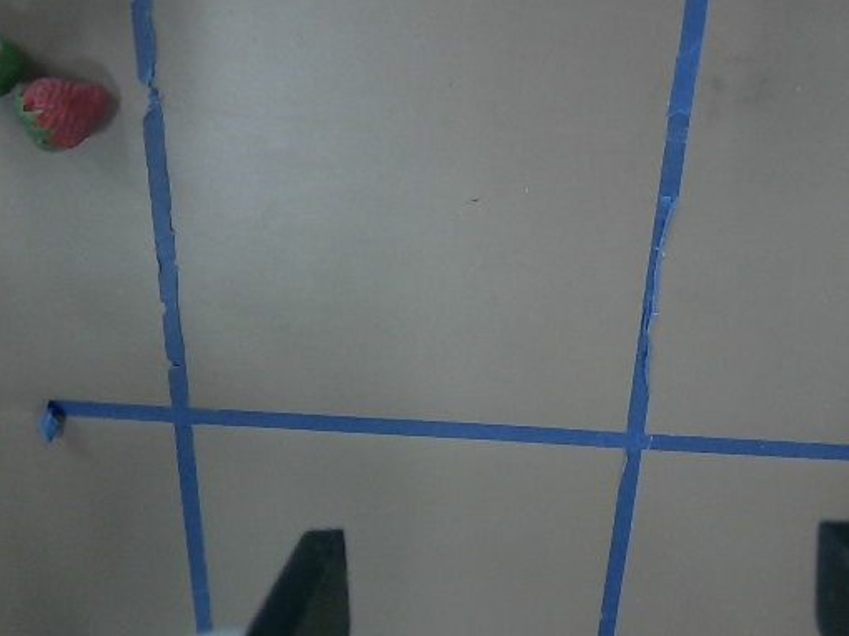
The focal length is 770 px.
Side to side, the width of the strawberry at <62, 112> is about 0.036 m.
Seen from the camera, the strawberry at <62, 112> lies at a depth of 0.338 m.
